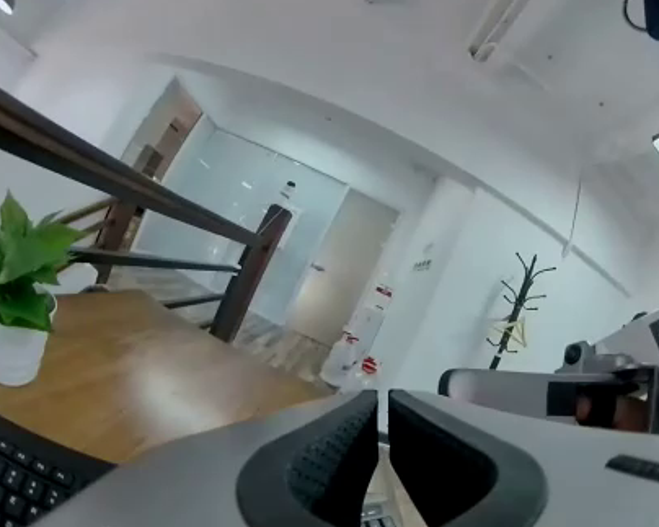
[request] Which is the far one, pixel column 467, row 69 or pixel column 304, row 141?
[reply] pixel column 304, row 141
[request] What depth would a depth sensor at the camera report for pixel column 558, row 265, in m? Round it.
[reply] around 1.5 m
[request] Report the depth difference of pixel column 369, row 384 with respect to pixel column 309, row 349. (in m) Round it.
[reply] around -1.7 m
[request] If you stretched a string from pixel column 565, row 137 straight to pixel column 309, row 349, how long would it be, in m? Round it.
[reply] around 4.0 m
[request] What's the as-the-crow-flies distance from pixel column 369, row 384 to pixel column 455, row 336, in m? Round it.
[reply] around 0.8 m
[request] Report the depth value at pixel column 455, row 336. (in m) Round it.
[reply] around 1.7 m
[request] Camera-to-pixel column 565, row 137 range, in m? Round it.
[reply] around 1.6 m
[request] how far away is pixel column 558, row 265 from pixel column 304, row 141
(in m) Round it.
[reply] around 3.9 m
